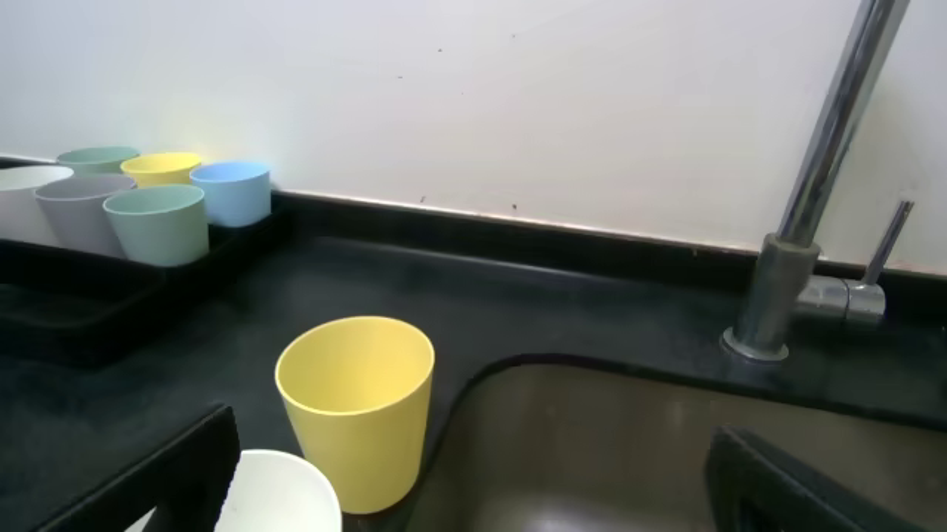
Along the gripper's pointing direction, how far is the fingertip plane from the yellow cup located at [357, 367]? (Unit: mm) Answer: 148 millimetres
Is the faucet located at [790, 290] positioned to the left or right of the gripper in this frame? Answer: right
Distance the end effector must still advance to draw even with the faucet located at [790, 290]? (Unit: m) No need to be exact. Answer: 0.23 metres
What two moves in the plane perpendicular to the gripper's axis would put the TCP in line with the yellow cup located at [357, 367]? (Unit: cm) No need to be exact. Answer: left by 7 centimetres, down by 11 centimetres
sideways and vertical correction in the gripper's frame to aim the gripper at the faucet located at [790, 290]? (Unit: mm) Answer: right by 228 millimetres, down by 105 millimetres
